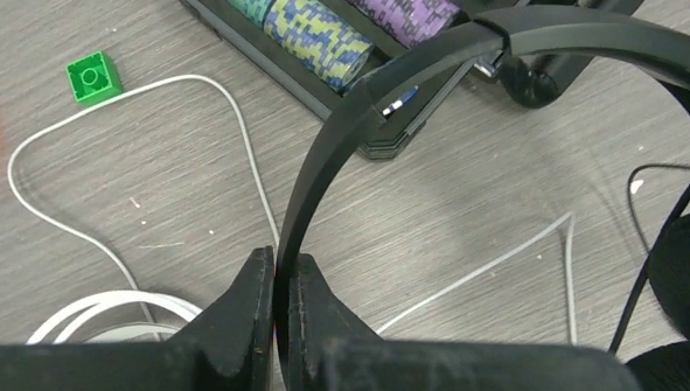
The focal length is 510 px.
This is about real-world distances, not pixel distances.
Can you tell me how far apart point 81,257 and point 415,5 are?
0.309m

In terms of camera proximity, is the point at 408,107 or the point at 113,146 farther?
the point at 113,146

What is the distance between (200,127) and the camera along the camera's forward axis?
38.8 centimetres

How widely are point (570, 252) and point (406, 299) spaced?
118 mm

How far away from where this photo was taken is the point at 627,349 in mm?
367

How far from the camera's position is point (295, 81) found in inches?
13.25

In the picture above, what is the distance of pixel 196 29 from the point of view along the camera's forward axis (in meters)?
0.395

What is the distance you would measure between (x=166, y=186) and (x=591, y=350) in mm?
382

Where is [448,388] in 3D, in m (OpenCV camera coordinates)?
(0.007, 0.012, 0.033)

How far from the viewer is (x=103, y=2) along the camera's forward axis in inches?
15.69

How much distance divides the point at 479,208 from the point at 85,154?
309mm

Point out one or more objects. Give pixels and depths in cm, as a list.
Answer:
- headband [552,33]: 10.9 cm

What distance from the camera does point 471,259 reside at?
375mm

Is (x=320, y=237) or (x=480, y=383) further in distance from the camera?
(x=320, y=237)

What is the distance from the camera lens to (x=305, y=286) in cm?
11.0

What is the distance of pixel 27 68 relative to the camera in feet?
1.297

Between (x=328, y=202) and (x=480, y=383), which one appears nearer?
(x=480, y=383)

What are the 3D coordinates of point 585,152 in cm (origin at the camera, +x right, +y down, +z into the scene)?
(17.0, -3.1, 38.0)
